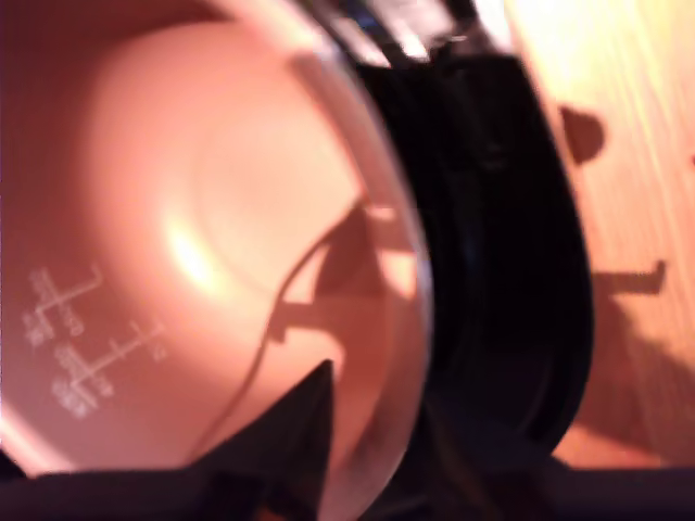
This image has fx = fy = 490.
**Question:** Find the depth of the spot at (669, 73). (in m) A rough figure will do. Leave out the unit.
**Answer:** 0.24

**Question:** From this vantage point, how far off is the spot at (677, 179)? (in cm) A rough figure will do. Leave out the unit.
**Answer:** 26

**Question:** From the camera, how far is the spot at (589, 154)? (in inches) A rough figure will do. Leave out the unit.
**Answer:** 10

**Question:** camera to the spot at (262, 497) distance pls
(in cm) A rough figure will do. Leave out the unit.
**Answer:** 8

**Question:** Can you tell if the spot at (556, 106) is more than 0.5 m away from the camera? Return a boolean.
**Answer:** False

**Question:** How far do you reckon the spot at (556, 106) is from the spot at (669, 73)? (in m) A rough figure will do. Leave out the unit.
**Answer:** 0.05

